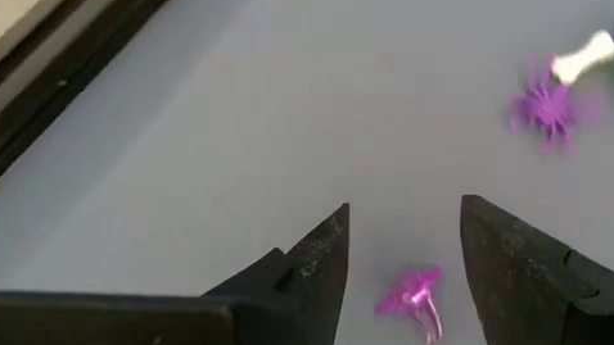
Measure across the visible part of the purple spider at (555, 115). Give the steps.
Physical size ≈ 2.1 cm
Opposite edges: (524, 94), (574, 128)
Apparent size = √((574 − 524)² + (128 − 94)²) = 60 px
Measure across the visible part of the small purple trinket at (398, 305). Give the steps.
Physical size ≈ 1.8 cm
Opposite edges: (378, 305), (434, 305)
Apparent size = 434 − 378 = 56 px
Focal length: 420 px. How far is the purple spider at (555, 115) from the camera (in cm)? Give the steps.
Distance = focal length × physical size ÷ apparent size = 420 × 2.1 ÷ 60 = 14.7 cm
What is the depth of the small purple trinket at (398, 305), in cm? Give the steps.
Distance = focal length × physical size ÷ apparent size = 420 × 1.8 ÷ 56 = 13.5 cm
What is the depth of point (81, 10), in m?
0.135
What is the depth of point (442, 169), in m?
0.141
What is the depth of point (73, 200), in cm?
13.7
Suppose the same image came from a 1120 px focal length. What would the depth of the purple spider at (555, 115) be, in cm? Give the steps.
Distance = focal length × physical size ÷ apparent size = 1120 × 2.1 ÷ 60 = 39.2 cm
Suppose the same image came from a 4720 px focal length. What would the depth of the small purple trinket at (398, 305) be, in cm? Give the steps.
Distance = focal length × physical size ÷ apparent size = 4720 × 1.8 ÷ 56 = 151.7 cm
